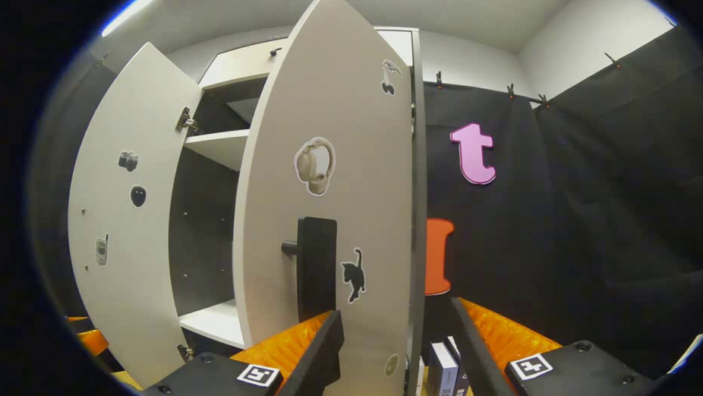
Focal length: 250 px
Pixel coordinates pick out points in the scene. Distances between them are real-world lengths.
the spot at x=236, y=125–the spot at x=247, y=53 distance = 26.9 cm
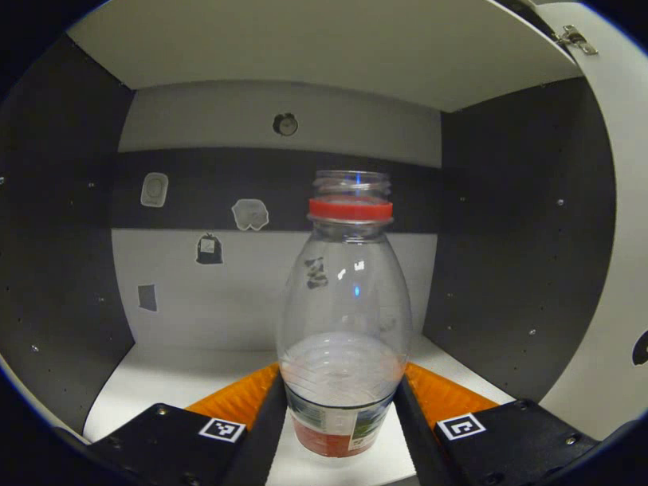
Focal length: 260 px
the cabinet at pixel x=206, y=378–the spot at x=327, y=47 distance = 46.3 cm
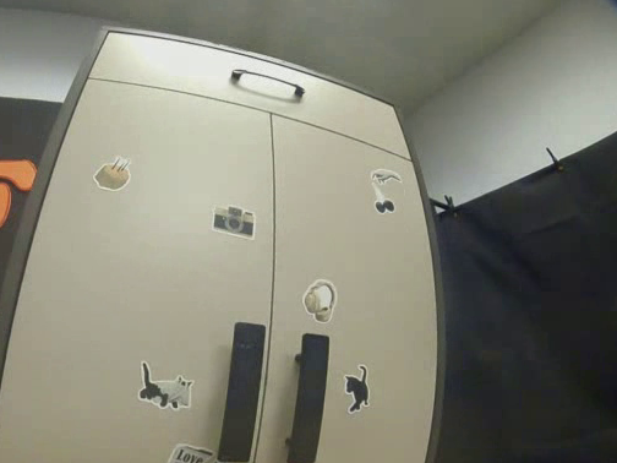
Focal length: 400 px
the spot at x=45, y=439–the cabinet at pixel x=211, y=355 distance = 18.0 cm
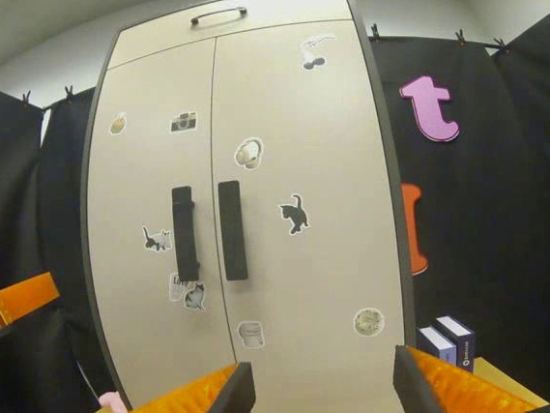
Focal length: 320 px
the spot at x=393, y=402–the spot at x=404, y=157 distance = 83.6 cm
